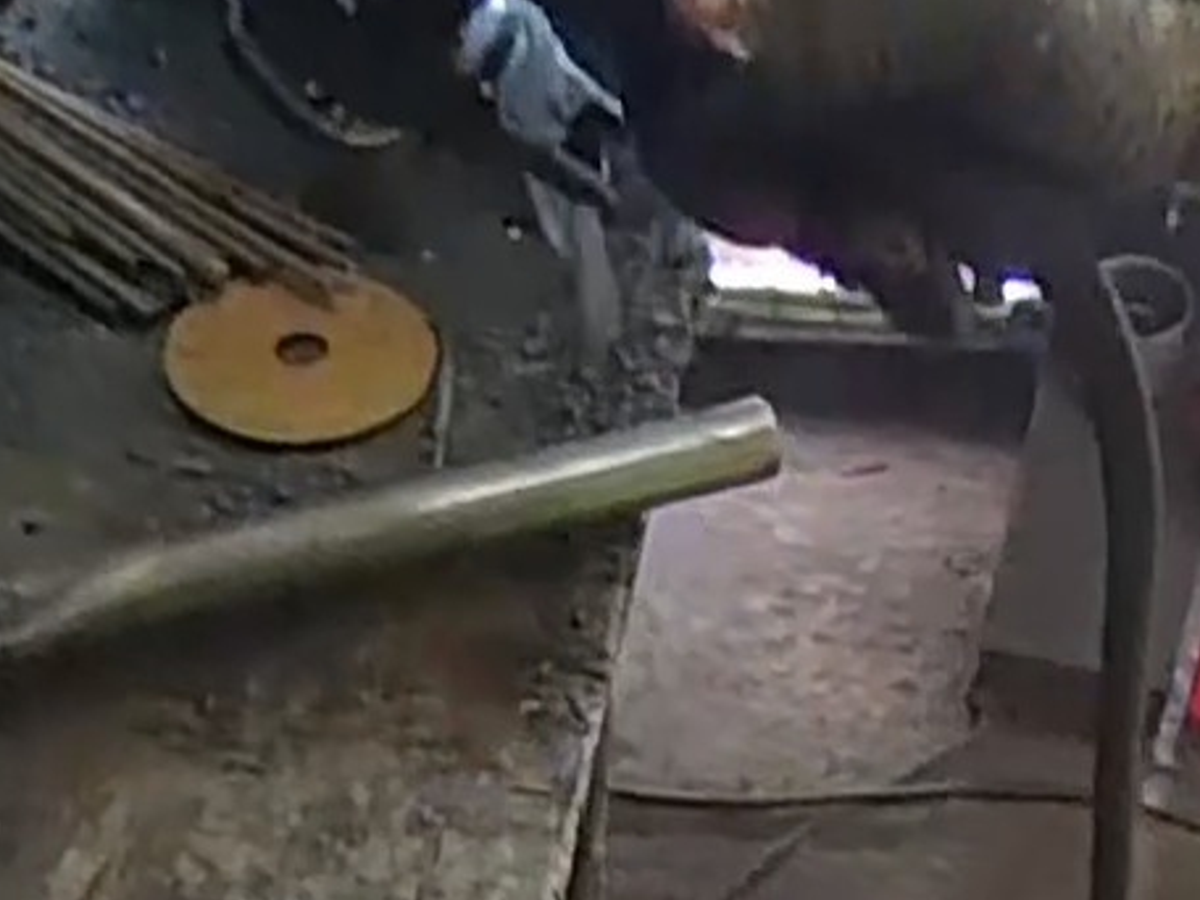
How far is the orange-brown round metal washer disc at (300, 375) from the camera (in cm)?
57.5
